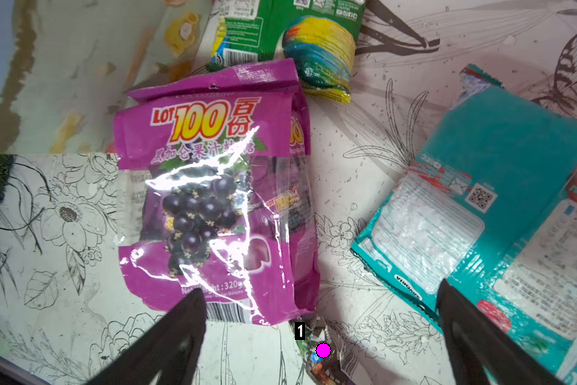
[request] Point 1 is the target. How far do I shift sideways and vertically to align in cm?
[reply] right: 0.4 centimetres / down: 11.8 centimetres
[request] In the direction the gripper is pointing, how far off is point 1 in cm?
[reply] 4.6 centimetres
